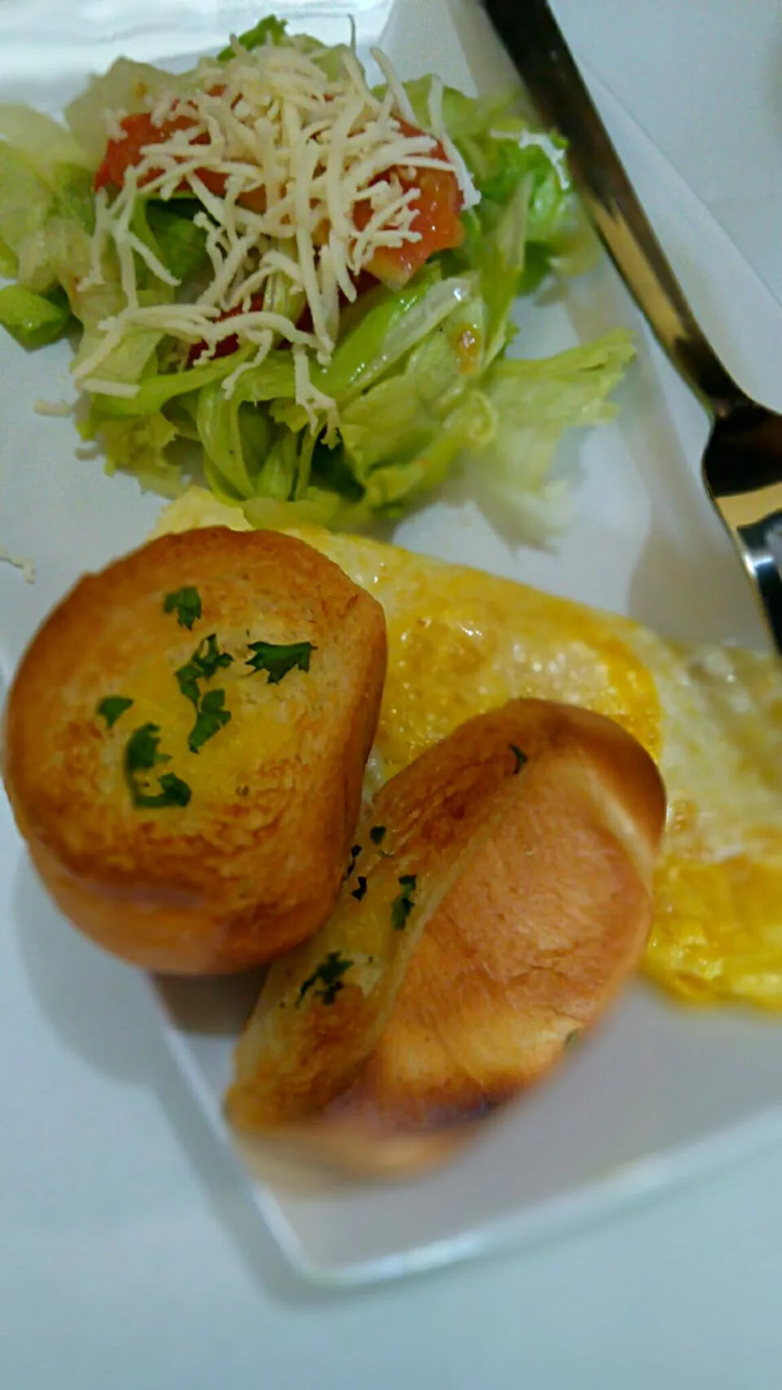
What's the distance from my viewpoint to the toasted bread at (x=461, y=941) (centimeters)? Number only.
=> 23.4
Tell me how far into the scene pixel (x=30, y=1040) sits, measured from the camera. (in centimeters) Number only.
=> 26.2
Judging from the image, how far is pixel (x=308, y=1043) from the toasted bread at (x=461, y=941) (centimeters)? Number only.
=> 3.0
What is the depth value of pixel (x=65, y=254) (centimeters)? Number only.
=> 31.8
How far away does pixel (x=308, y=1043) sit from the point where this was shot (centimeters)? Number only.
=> 23.6
